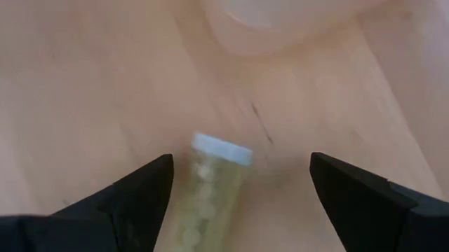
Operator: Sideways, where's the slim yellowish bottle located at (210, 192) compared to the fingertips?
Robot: Around 0.017 m to the left.
